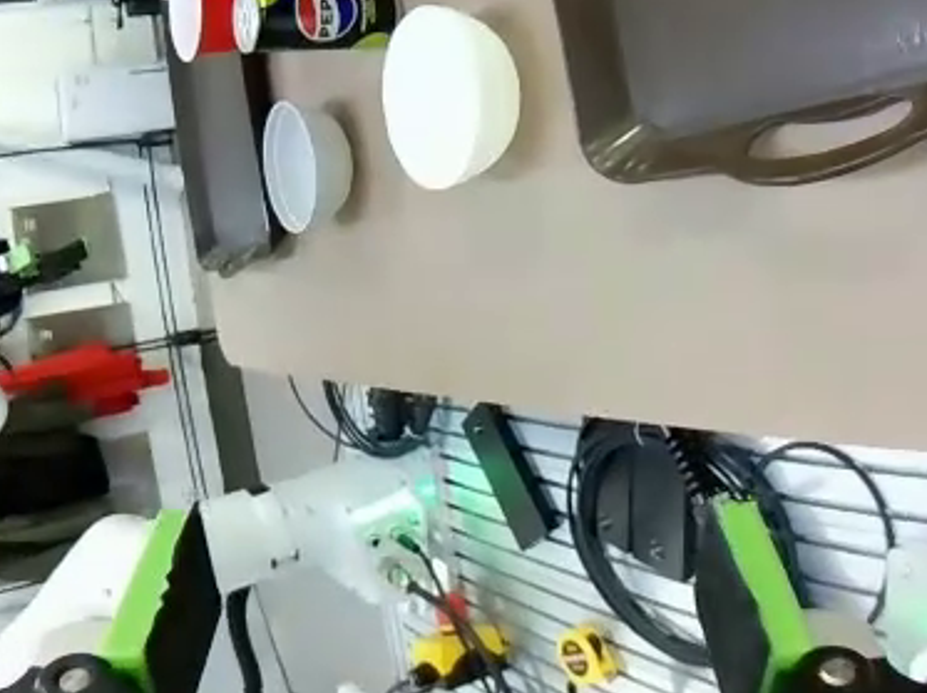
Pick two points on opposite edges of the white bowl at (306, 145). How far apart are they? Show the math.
Physical size ≈ 9.5 cm
Edges: (304, 111), (313, 227)
Size in the image = sqrt((313 - 304)^2 + (227 - 111)^2) = 116 px
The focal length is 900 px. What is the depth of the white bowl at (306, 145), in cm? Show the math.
Distance = focal length * physical size / size in the image = 900 * 9.5 / 116 = 73.7 cm
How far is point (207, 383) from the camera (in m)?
4.05
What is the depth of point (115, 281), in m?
3.82
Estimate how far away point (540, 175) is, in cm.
53.9
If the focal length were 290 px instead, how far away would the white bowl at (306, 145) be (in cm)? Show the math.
Distance = focal length * physical size / size in the image = 290 * 9.5 / 116 = 23.8 cm
